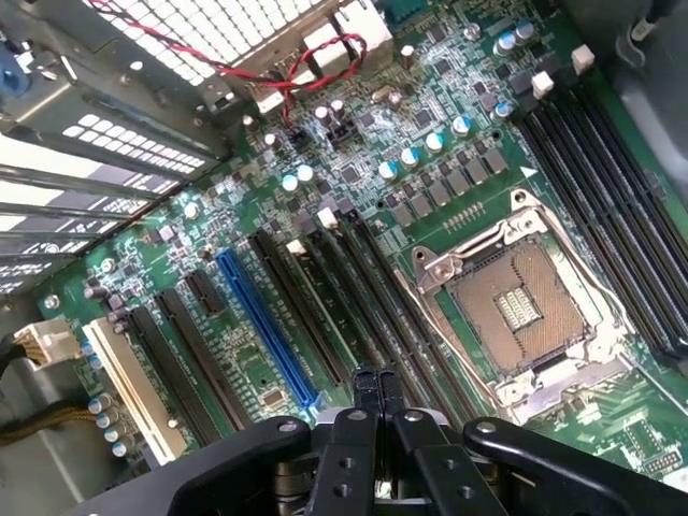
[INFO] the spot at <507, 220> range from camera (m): 0.21
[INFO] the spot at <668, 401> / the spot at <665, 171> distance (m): 0.11
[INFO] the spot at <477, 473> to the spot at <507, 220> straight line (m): 0.15
